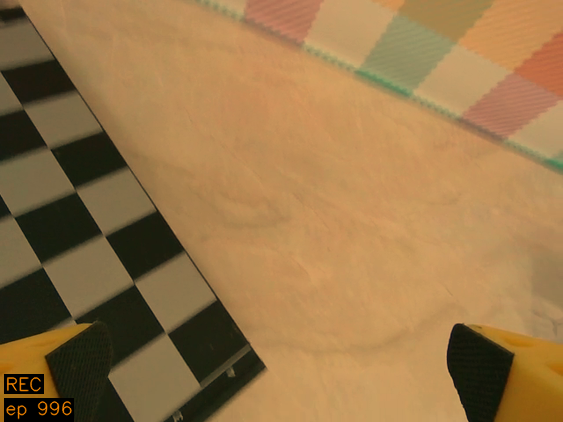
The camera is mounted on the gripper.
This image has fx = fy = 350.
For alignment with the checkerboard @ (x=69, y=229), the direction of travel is left.
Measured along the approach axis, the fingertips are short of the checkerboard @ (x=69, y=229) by 13.6 centimetres.
